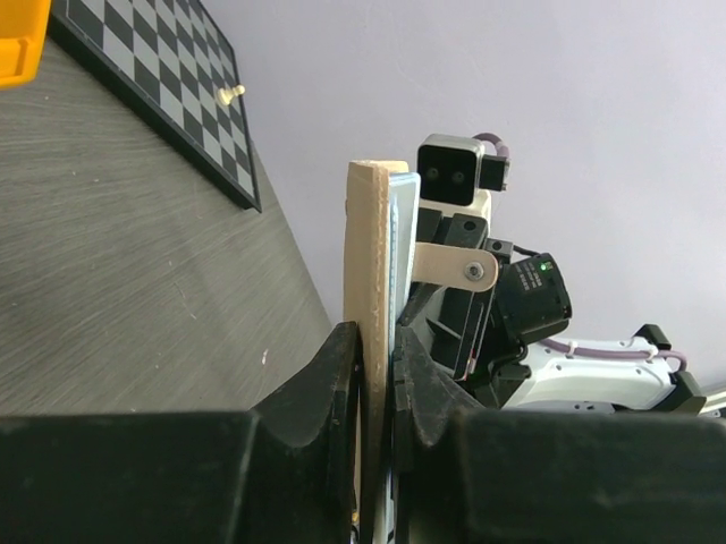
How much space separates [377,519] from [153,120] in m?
0.465

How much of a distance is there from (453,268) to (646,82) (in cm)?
66.1

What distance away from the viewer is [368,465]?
0.374 ft

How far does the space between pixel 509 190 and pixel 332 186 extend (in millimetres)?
288

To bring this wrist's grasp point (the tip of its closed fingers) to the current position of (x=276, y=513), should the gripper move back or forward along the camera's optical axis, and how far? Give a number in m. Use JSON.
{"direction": "back", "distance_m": 0.099}

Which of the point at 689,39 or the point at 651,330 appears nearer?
the point at 651,330

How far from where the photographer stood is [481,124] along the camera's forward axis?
764 millimetres

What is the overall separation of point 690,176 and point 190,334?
78.0 centimetres

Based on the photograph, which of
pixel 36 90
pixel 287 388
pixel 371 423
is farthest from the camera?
pixel 36 90

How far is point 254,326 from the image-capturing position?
55.4cm

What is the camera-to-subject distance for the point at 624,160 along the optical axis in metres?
0.763

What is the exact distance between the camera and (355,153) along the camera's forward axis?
0.790 meters

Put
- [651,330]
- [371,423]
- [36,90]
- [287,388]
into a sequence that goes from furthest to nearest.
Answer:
[651,330] > [36,90] > [371,423] > [287,388]

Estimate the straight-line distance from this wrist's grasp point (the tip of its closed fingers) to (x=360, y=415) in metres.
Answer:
0.035

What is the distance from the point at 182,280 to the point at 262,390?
5.93 inches

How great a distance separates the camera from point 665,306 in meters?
0.817

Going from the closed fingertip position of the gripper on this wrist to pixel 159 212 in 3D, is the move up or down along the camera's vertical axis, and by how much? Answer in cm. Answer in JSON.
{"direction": "up", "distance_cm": 7.3}

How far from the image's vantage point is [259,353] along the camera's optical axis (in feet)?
1.784

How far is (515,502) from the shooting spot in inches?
1.21

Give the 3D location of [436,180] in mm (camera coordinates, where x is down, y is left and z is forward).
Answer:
(-63, -51, 336)

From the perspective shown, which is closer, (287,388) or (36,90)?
(287,388)

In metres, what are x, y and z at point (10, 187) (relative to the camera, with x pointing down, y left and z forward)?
(-0.051, 0.214, 0.302)

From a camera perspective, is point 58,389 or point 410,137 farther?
point 410,137

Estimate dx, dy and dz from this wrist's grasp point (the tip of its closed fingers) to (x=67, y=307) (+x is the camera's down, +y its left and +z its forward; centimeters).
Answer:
(0.4, 18.7, 16.1)

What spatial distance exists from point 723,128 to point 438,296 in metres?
0.733

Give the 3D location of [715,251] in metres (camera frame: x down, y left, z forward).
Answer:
(-0.035, -0.586, 0.787)

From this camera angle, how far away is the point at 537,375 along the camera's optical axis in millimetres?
435
